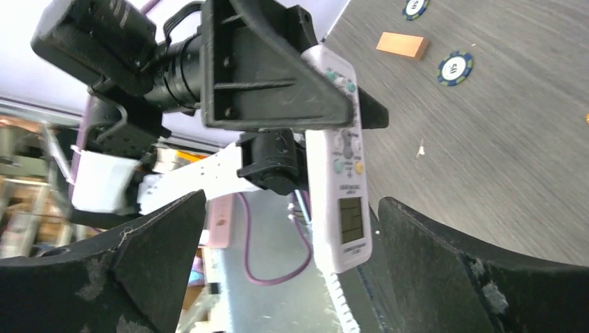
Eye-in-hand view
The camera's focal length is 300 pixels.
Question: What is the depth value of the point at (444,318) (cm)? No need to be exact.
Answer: 8 cm

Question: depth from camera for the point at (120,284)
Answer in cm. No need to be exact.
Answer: 8 cm

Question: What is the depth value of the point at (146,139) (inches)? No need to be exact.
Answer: 11 in

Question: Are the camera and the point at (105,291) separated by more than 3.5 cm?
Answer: yep

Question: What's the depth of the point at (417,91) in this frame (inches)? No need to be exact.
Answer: 15 in

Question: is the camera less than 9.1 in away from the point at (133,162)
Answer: nope

